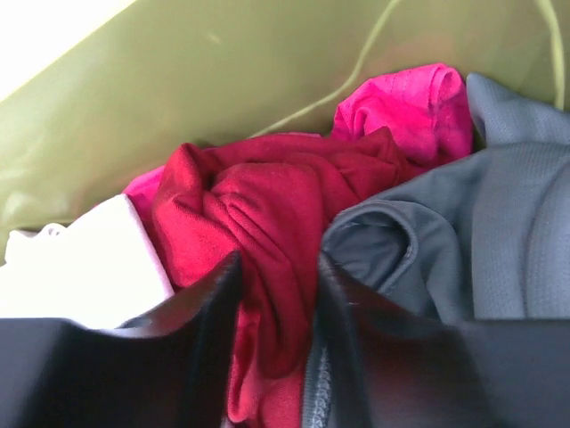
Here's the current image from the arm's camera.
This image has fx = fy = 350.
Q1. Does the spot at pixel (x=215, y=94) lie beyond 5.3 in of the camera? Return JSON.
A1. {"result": true}

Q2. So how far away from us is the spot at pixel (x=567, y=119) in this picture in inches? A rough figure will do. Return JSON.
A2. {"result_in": 5}

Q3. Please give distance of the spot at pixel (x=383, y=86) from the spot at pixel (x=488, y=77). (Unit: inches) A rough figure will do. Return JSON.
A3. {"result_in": 2}

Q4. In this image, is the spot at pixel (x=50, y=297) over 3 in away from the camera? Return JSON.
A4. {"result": true}

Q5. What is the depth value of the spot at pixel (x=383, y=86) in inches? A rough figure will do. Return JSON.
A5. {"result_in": 7}

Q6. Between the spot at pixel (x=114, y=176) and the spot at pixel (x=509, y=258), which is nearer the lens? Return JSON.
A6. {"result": "spot at pixel (x=509, y=258)"}

